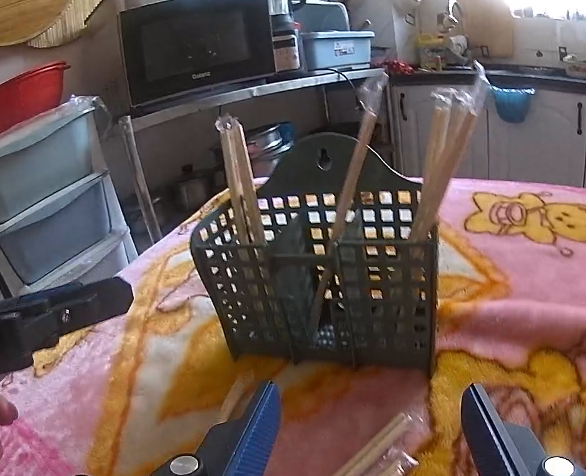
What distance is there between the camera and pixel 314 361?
294 mm

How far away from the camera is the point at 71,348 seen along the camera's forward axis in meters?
0.400

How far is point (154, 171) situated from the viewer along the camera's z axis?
1.262 m

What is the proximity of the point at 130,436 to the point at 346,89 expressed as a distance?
5.800ft

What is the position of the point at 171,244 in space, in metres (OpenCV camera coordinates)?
(-0.203, 0.006, 0.615)

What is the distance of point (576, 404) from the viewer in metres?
0.184

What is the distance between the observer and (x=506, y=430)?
2.99 inches

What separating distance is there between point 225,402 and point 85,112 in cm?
76.6

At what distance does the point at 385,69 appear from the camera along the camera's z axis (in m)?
1.522

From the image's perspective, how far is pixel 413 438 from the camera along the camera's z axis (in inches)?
8.14

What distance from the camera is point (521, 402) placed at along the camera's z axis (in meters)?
0.205

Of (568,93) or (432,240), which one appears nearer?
(432,240)

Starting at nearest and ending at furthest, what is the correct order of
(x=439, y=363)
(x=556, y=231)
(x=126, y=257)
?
(x=439, y=363), (x=556, y=231), (x=126, y=257)

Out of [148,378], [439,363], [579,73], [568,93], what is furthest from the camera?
[579,73]

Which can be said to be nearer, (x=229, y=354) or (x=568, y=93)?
(x=229, y=354)

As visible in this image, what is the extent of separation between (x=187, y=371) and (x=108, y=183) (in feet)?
2.364

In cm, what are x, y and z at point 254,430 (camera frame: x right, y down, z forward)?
(-1.2, 5.0, 9.3)

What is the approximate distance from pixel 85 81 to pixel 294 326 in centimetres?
112.6

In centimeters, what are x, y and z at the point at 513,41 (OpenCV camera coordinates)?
(105.3, -107.7, 156.5)

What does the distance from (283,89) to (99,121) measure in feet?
1.844

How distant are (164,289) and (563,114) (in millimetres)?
1417

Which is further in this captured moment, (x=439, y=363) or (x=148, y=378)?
(x=148, y=378)

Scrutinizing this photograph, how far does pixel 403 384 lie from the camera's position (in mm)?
251
